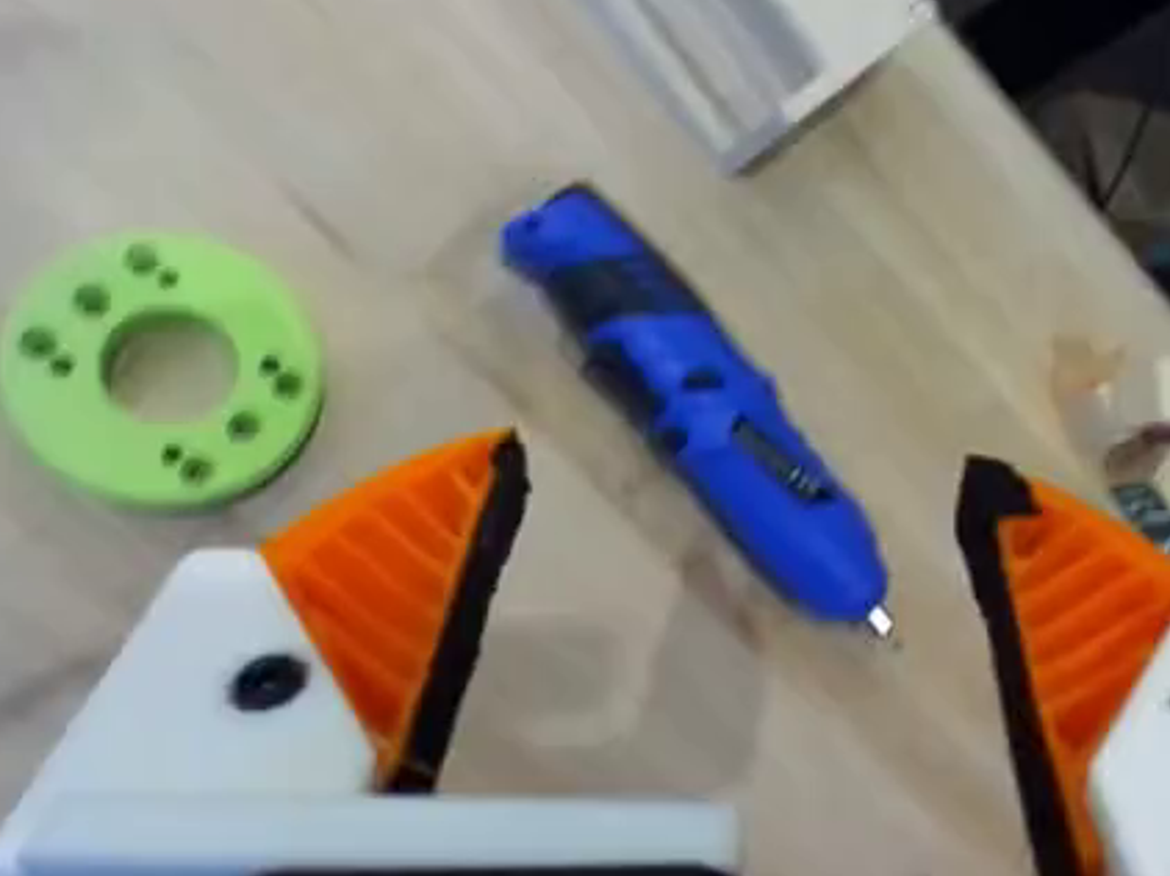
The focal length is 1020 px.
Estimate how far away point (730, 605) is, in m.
0.407
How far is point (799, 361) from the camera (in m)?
0.444
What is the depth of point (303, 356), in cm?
33.1
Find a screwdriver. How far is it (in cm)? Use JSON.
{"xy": [697, 411], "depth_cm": 37.4}
